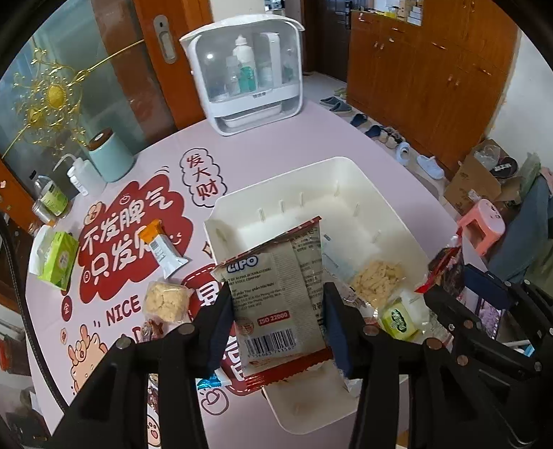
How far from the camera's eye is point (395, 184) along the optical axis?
415 mm

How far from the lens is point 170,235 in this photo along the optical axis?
1.278 feet

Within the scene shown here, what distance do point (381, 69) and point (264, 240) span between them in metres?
1.941

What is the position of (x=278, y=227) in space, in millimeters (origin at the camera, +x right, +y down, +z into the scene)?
(3, 6, 376)

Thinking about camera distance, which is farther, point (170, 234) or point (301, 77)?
point (301, 77)

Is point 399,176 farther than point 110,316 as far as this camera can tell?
Yes

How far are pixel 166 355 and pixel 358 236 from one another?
0.347m

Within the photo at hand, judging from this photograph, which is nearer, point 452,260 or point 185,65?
point 452,260

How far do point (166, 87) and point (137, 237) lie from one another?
44.2cm

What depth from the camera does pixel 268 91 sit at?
461mm

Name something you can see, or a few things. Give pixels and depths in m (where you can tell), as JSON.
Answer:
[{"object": "orange-topped bar", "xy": [163, 249], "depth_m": 0.350}, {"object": "Lipo packet", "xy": [278, 294], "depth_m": 0.107}, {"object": "green box", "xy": [59, 260]}, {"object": "printed tablecloth", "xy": [109, 308], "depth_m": 0.311}, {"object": "white bin", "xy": [396, 219], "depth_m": 0.271}, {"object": "wrapped yellow crumbly cake", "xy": [166, 301], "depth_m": 0.290}]

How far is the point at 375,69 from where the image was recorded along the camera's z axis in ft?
4.713

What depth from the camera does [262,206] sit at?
0.356 m

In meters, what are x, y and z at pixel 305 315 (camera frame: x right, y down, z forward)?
(0.015, 0.047, 0.106)

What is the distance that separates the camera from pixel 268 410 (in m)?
0.223

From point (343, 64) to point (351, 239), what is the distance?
9.405ft

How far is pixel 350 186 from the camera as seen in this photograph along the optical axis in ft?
1.180

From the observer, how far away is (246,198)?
1.081 ft
